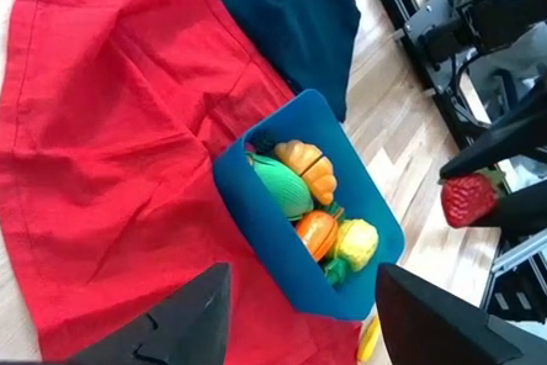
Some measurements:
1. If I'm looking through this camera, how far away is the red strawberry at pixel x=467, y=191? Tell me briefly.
The red strawberry at pixel x=467, y=191 has a depth from the camera of 23.4 centimetres.
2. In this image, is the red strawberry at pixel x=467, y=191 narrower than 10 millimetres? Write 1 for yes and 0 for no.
0
